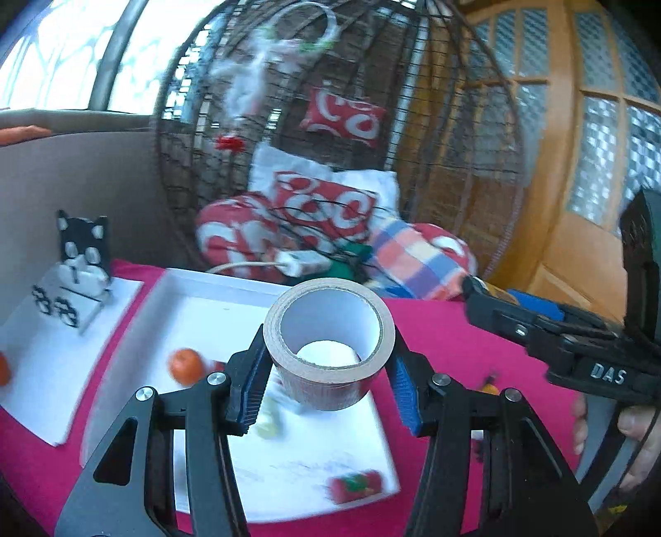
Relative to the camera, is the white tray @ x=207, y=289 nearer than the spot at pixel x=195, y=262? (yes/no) Yes
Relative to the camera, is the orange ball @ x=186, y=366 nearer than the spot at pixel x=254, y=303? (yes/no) Yes
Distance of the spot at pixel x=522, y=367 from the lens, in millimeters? Maybe 376 mm.
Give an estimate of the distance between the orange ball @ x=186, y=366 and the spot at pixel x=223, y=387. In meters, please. roughly 0.183 m
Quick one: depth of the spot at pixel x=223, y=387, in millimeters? The spot at pixel x=223, y=387 sits about 71 mm away.
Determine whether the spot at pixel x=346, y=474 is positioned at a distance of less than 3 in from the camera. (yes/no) No
